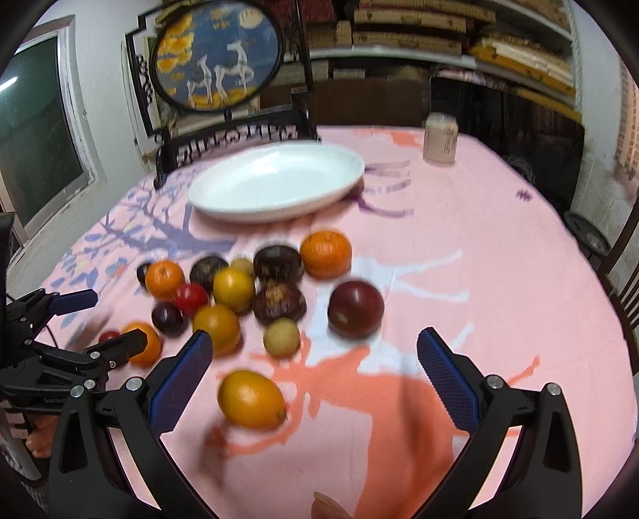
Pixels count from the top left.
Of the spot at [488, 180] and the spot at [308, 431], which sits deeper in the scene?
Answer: the spot at [488, 180]
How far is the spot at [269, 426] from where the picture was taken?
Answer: approx. 11.3 cm
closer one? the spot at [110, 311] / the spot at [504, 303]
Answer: the spot at [504, 303]
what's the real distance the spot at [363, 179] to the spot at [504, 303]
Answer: approx. 25.9 cm
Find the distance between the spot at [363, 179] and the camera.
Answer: approx. 34.7 cm
